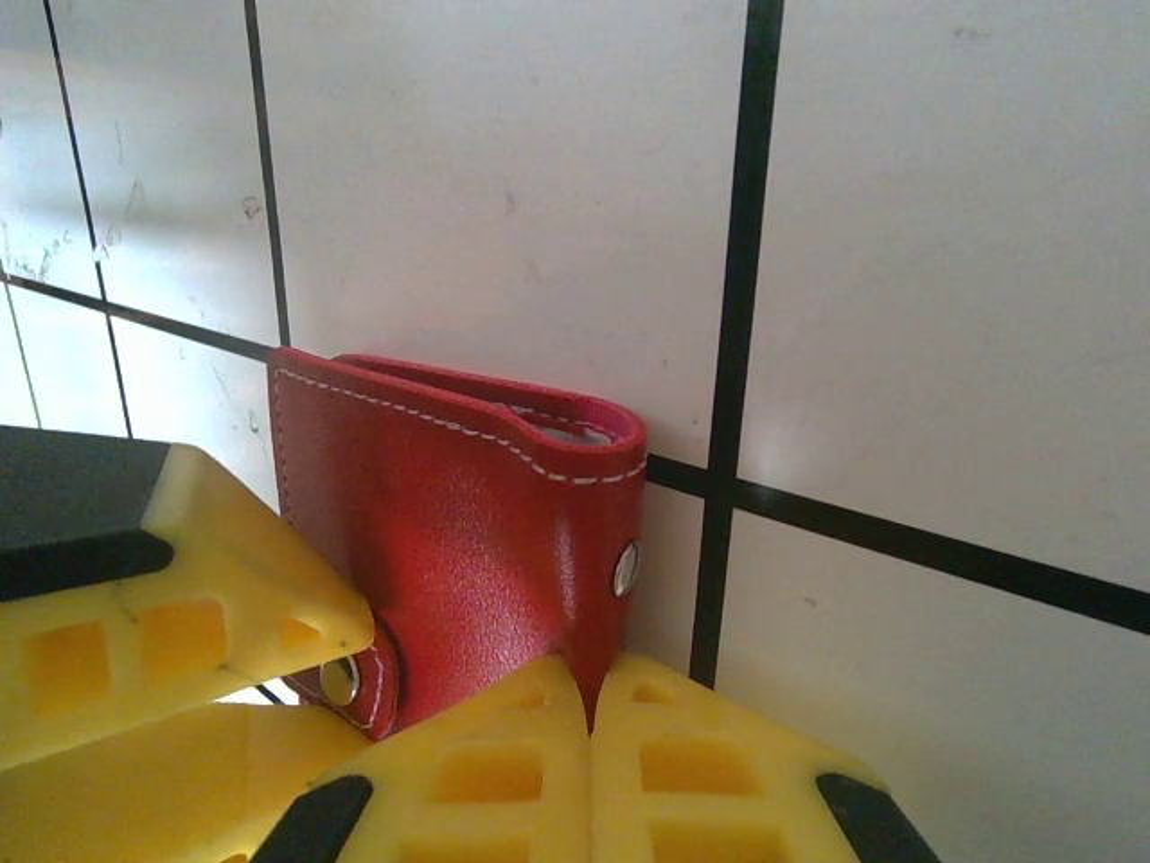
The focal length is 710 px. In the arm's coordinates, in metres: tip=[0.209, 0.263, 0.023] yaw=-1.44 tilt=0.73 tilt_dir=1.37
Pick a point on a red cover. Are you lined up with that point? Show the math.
Red cover: at (473, 498)
Spot straight below the gripper: (644, 661)
Gap right in the image ~ -0.014 m
Gap up in the image ~ 0.027 m
Image right, in the arm's axes = (cos(yaw), sin(yaw)) = (cos(-1.44), sin(-1.44)) = (0.130, -0.991)
Image up, in the arm's axes = (-sin(yaw), cos(yaw)) = (0.991, 0.130)
Move = gap right * image right + gap up * image up = -0.014 * (0.130, -0.991) + 0.027 * (0.991, 0.130) = (0.025, 0.017) m
Target = tip + move = (0.209, 0.263) + (0.025, 0.017) = (0.234, 0.280) m
Length of the move = sqrt(0.025**2 + 0.017**2) = 0.030 m
Lined up (within 0.02 m)? 0.030 >= 0.02, so no
